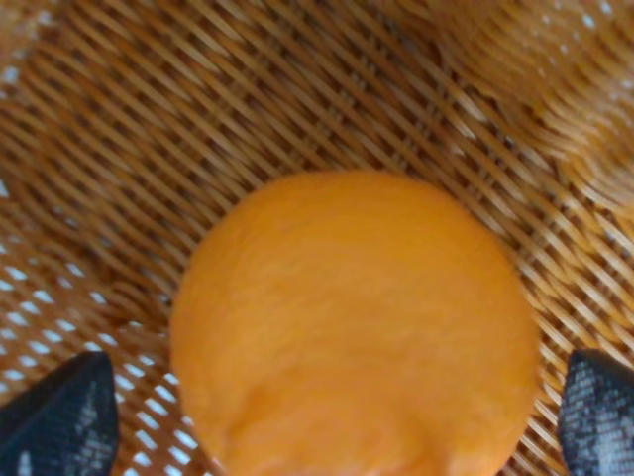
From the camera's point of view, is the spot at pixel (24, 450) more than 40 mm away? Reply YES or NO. YES
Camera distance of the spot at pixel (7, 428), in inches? 3.4 in
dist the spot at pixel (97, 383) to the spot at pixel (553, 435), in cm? 15.0 cm
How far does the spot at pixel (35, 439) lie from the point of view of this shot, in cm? 8.9 cm
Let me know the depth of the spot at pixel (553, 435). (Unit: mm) 198 mm
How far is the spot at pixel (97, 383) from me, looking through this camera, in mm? 110 mm
